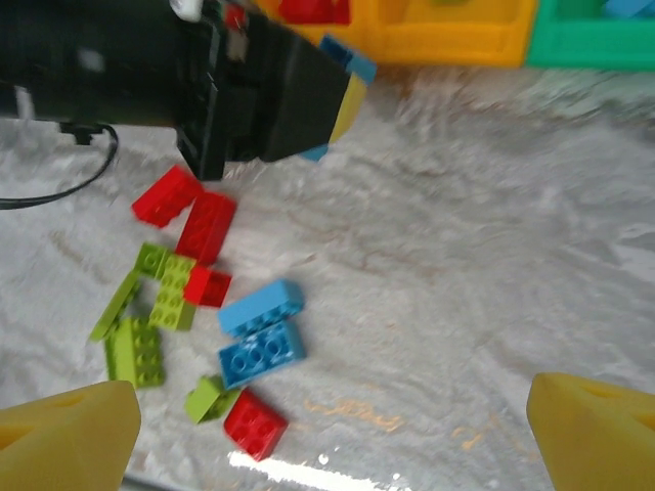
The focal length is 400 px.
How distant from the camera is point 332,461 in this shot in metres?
0.29

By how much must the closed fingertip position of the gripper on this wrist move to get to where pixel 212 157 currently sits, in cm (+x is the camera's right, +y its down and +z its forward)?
(-4.8, -7.1, 6.7)

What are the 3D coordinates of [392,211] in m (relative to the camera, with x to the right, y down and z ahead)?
(0.051, -0.028, 0.322)

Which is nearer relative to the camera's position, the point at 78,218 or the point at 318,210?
the point at 318,210

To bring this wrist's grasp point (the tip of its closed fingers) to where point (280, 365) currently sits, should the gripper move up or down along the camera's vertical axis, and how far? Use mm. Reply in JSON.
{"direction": "down", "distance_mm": 55}

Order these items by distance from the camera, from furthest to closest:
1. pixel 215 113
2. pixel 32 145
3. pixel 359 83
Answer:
pixel 32 145
pixel 359 83
pixel 215 113

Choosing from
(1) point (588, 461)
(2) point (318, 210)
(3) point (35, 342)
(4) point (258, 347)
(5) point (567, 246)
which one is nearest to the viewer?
(1) point (588, 461)

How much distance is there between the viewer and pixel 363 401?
296 mm

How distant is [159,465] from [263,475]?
103 mm

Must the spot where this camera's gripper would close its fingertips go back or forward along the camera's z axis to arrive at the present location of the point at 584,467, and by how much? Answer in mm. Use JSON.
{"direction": "back", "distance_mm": 18}

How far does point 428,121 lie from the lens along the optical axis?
0.33 m

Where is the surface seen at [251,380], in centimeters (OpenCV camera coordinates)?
(-6.1, 10.6, 31.5)

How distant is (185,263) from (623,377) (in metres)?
0.34

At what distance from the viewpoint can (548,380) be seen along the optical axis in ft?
0.28

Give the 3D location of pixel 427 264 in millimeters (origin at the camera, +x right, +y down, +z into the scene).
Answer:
(74, 14, 303)

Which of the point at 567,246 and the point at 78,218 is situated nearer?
the point at 567,246

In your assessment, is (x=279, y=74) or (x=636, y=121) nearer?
(x=279, y=74)

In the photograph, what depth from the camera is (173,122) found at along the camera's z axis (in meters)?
0.17

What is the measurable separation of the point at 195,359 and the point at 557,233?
308 mm

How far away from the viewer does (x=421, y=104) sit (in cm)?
33.4

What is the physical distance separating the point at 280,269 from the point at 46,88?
0.755 ft

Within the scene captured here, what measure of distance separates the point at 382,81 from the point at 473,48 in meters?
0.09

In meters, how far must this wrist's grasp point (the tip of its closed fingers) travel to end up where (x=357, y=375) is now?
0.22

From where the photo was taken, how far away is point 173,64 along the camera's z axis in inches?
6.01

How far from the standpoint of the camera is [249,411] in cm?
30.6

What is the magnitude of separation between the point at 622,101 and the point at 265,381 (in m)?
0.34

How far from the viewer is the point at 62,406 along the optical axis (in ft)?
0.25
